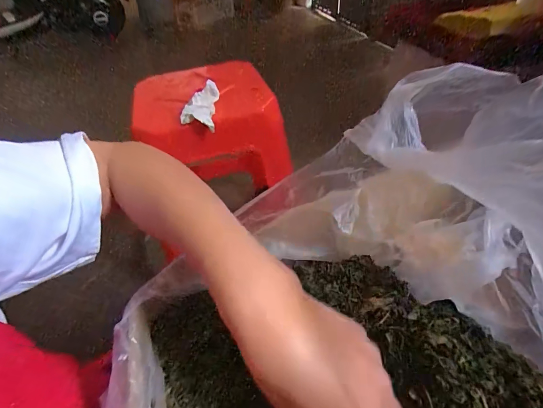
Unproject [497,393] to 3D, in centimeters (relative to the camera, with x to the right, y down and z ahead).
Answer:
(15.7, 13.1, 22.2)

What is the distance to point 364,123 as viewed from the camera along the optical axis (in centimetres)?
26.2

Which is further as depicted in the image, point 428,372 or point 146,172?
point 146,172

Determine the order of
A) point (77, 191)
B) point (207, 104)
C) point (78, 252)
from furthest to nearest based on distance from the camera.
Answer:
point (207, 104)
point (78, 252)
point (77, 191)

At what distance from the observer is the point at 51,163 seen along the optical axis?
249mm

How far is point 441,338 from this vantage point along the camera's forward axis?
9.52 inches

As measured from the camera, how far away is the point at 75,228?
0.885 ft

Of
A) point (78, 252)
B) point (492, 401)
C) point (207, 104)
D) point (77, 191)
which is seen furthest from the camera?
point (207, 104)

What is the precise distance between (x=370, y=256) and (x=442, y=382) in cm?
10.4

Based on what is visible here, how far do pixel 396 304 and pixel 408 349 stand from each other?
35 millimetres

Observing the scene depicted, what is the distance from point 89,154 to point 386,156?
0.239 m

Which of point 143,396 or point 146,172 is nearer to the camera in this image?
point 143,396

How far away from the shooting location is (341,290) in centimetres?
27.8

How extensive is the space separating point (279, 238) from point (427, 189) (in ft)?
0.443

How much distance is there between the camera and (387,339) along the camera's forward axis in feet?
0.839

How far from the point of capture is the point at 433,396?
0.761 feet

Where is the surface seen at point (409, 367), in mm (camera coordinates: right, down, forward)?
(105, 124, 245)

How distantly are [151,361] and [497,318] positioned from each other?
26.7 centimetres

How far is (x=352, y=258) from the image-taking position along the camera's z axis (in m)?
0.294

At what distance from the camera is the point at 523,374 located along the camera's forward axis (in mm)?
223

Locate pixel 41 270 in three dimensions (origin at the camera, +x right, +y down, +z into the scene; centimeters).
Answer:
(-20.1, 5.8, 28.0)

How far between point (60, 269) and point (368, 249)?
0.936 ft

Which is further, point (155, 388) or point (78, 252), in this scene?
point (78, 252)
